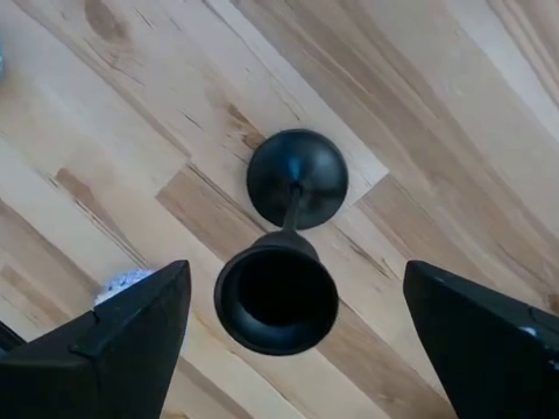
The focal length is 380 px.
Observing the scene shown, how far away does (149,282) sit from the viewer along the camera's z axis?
0.289 ft

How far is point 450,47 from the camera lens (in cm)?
23.6

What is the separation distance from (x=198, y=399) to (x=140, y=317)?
0.958 ft

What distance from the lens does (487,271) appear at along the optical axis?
0.277 m

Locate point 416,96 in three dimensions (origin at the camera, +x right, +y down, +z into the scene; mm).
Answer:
(88, -73, 245)

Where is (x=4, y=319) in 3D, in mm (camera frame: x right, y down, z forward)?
(-236, 94, 312)

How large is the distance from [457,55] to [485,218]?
0.111 metres

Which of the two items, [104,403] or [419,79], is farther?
[419,79]

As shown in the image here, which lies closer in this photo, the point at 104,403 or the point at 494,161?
the point at 104,403

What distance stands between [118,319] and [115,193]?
0.744 ft

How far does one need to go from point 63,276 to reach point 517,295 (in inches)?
13.79

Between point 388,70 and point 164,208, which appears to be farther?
point 164,208

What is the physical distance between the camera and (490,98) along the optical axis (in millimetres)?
244

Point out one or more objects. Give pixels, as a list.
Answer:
- candle stick holder (281, 238)

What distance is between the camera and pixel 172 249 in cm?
28.4

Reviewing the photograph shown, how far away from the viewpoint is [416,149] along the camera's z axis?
0.254 metres

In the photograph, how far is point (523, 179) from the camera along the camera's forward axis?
0.258 meters

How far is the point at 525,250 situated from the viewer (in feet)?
0.891
